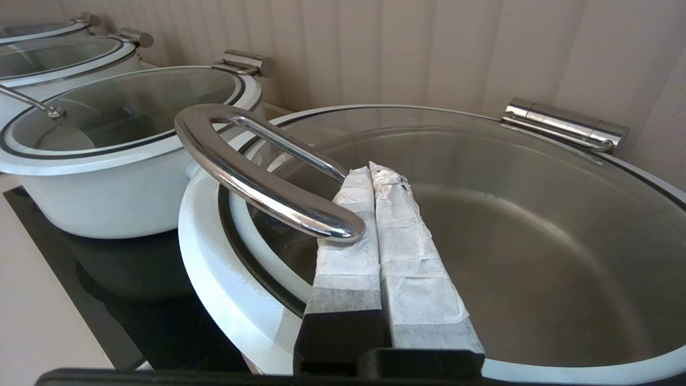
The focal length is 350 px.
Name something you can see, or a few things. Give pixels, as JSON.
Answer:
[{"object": "glass", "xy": [536, 241]}]

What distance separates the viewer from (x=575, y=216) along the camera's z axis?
0.282 meters

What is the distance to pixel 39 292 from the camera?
37.4 cm

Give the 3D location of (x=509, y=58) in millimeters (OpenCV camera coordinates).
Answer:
(181, -153, 374)

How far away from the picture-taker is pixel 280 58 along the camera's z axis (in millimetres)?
621

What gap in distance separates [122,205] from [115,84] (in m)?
0.274

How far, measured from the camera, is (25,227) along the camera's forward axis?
46.5 cm

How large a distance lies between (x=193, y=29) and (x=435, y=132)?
69.5 centimetres

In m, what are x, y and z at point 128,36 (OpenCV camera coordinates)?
(-0.518, -0.389, 0.820)

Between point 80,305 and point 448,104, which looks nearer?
point 80,305

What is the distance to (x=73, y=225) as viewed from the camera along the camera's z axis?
0.410 m

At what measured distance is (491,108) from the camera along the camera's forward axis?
1.355 feet

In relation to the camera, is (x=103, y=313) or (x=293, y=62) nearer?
(x=103, y=313)

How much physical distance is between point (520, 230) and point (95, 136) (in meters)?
0.547

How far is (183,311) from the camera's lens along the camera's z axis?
1.116 ft

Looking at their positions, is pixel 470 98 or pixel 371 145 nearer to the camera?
pixel 371 145

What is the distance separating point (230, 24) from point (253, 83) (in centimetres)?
25.3

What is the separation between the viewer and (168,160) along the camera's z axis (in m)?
0.369
